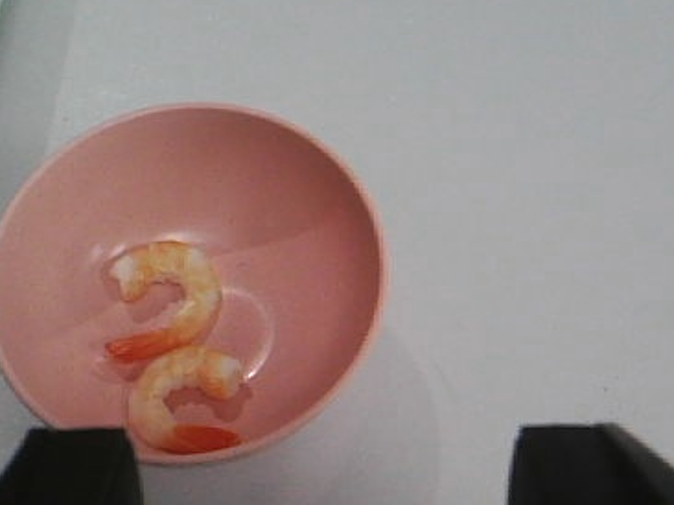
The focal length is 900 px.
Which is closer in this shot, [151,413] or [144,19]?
[151,413]

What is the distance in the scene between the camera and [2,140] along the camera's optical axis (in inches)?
15.47

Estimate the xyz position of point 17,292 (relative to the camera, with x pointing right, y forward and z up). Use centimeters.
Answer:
(-10.9, 30.6, -1.3)

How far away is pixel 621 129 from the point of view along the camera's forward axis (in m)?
0.40

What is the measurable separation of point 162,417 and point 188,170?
0.307 ft

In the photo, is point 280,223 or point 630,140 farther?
point 630,140

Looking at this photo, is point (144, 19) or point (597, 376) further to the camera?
point (144, 19)

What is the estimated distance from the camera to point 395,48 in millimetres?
422

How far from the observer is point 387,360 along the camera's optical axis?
35.1 centimetres

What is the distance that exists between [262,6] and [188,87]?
5.8cm

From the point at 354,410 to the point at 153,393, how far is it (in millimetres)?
75

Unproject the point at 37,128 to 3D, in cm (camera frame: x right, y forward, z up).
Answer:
(-13.2, 39.6, 5.5)

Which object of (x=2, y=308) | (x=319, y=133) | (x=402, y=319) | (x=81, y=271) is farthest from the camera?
(x=319, y=133)

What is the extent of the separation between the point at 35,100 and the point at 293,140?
0.14m

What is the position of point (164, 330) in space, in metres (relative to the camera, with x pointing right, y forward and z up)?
(-0.064, 0.337, -0.029)

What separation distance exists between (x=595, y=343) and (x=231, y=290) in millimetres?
143

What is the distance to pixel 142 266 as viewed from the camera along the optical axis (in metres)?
0.35

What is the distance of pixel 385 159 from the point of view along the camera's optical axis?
1.290 feet

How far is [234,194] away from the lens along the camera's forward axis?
35.0 cm

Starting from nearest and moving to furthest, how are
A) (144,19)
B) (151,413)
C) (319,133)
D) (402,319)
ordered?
(151,413) < (402,319) < (319,133) < (144,19)

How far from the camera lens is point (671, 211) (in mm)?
385

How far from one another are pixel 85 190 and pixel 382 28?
0.561 ft

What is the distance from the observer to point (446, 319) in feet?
1.18
